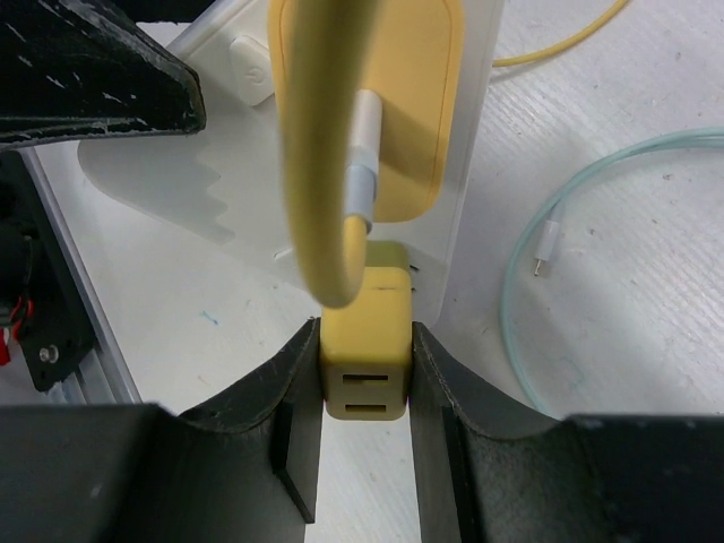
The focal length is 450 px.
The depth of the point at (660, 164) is 0.159 m.
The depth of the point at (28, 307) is 0.328 m.
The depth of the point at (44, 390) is 0.324 m.
